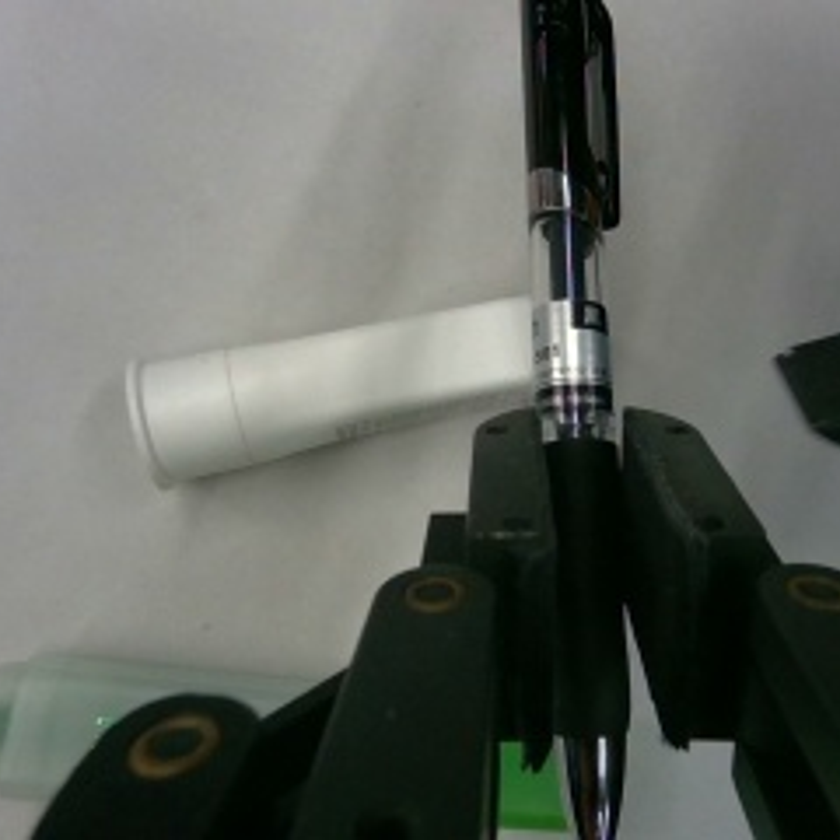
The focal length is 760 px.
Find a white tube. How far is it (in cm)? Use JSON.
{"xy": [243, 407], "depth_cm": 14.5}
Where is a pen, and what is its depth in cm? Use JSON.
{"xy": [565, 127], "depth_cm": 9.8}
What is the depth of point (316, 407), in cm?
14.9
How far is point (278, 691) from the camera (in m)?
0.16
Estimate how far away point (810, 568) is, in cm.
7.2
